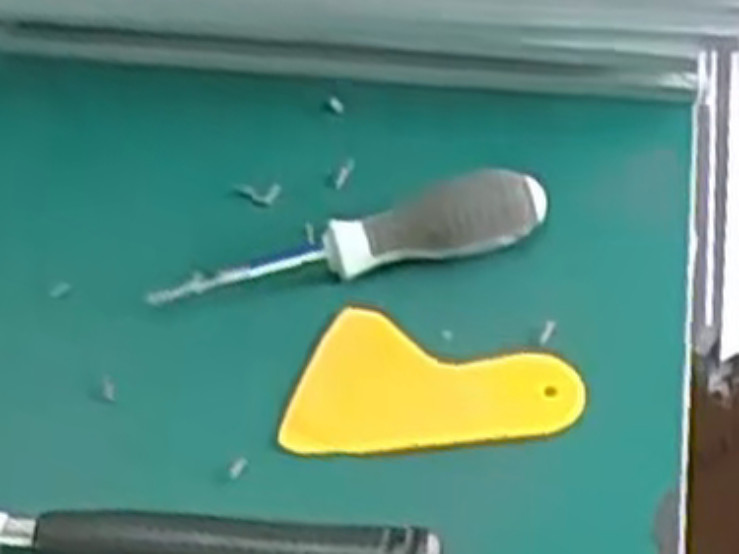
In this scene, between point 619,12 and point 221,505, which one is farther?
point 619,12

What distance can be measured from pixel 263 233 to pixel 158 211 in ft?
0.148

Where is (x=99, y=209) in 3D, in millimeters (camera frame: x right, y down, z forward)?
(-114, -28, 633)

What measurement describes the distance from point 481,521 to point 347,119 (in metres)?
0.228

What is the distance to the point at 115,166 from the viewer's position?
0.645m

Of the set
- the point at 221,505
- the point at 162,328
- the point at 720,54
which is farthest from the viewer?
the point at 720,54

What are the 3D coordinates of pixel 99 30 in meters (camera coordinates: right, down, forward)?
(-0.125, -0.114, 0.693)

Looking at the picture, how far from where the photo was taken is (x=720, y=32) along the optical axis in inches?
24.94

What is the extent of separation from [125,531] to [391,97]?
0.263 meters

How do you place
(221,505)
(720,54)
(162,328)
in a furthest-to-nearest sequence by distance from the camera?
1. (720,54)
2. (162,328)
3. (221,505)

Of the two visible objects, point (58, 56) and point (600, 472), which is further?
point (58, 56)

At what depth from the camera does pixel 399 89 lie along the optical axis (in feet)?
2.250

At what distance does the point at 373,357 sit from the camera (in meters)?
0.565

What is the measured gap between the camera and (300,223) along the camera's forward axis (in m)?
0.627

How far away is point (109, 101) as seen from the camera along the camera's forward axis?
684 mm

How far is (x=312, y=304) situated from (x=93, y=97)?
17.2cm

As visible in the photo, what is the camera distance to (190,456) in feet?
1.762

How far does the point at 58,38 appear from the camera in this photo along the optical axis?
70.4cm

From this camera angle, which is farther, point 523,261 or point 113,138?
point 113,138

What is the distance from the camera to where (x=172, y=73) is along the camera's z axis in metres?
0.701

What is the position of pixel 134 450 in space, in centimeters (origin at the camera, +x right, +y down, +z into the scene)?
(-8.4, 6.2, 54.1)

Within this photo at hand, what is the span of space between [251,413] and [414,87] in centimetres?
20.5

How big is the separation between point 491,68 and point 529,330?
15.5 cm
